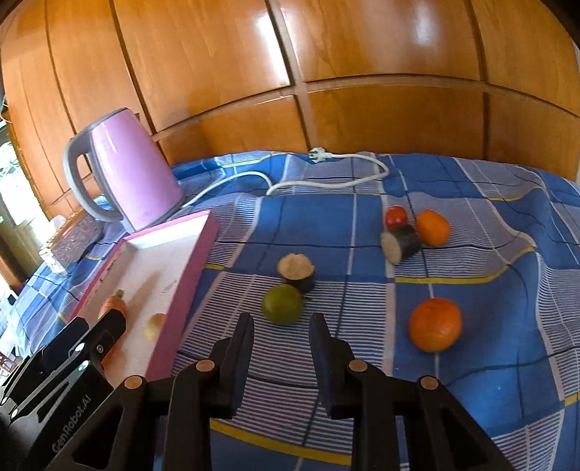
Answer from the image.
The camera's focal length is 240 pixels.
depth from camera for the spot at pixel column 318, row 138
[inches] 18.3 in.
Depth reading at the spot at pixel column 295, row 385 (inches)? 5.6 in.
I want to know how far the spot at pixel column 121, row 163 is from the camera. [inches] 13.1 in.
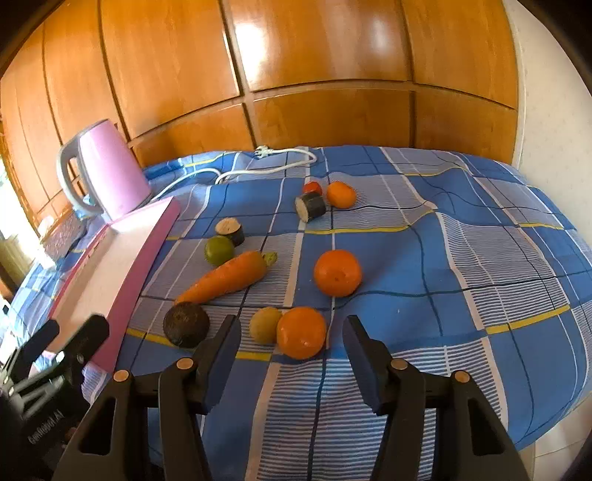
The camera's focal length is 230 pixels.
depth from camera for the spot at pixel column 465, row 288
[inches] 6.5 in.
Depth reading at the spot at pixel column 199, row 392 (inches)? 2.4 in.
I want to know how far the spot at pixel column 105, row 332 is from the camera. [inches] 4.3 in.
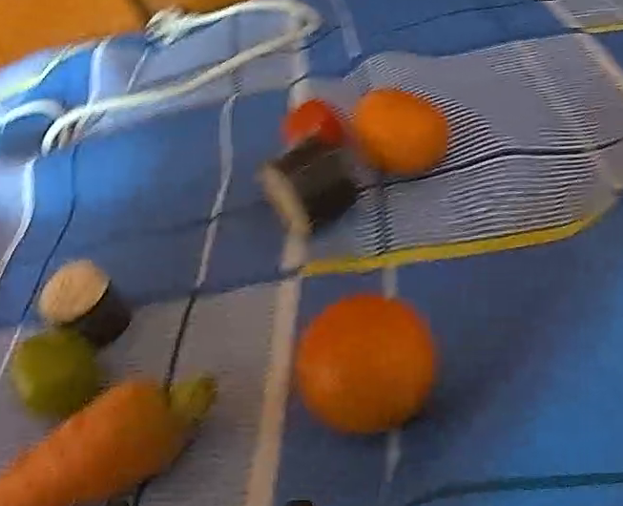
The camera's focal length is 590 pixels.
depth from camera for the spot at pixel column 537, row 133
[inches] 9.7 in.
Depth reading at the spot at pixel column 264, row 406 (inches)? 7.2 in.
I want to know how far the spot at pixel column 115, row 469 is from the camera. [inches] 6.3 in.
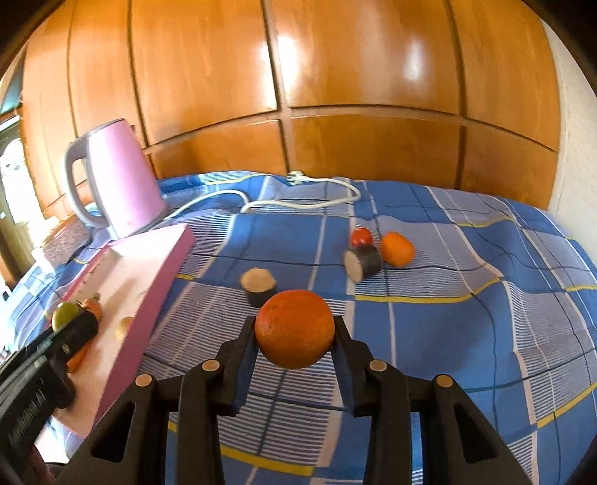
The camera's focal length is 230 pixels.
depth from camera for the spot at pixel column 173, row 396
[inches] 2.5 in.
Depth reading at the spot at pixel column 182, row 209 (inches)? 16.6 in.
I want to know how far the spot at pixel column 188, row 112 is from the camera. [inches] 16.3 in.
